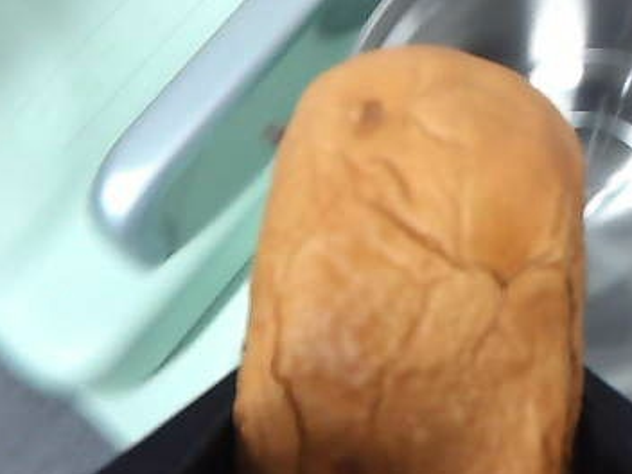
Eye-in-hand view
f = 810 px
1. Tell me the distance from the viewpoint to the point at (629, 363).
22.3 centimeters, roughly.
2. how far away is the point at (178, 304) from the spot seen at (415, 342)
It's about 21.4 centimeters.
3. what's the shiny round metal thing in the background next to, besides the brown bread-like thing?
the mint-green object
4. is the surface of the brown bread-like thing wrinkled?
yes, it's wrinkled
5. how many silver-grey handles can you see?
There is one silver-grey handle.
